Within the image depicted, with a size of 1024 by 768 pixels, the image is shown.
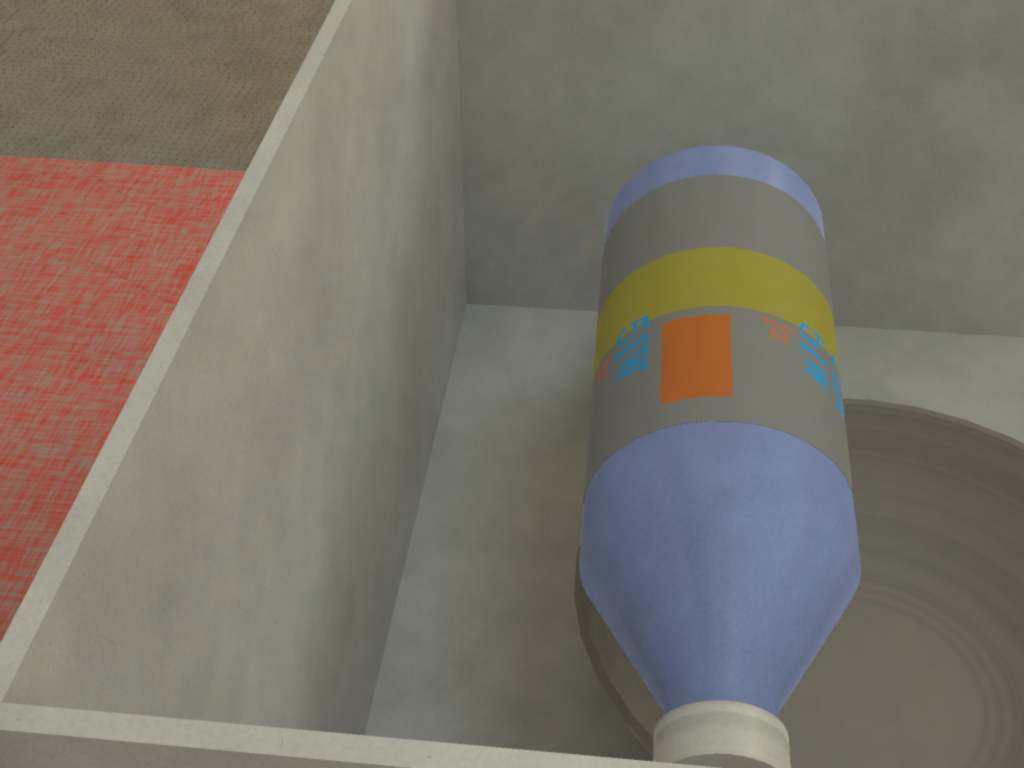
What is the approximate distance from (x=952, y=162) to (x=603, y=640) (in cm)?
26.0

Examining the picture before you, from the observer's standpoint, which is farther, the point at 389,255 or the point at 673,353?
the point at 389,255

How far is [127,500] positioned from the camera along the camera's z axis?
8.44 inches

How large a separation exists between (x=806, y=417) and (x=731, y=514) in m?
0.040

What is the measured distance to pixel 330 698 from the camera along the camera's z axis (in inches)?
14.82

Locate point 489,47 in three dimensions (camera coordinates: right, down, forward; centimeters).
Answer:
(-0.9, -13.3, 53.3)

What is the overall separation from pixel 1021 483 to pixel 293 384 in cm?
27.0

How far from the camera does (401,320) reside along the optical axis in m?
0.449

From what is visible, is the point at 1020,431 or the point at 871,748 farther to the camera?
the point at 1020,431

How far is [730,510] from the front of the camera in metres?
0.310

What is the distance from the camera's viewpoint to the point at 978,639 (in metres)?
0.453

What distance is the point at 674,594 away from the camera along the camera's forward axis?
30.8 centimetres

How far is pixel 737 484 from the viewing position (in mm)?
311

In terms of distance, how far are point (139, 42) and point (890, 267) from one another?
237.2 cm

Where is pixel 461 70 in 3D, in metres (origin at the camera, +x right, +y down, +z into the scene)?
(-0.020, -0.126, 0.541)

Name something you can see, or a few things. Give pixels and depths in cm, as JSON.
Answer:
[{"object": "bottle", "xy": [718, 450], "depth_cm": 31.9}]

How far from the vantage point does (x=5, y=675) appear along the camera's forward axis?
17.8cm
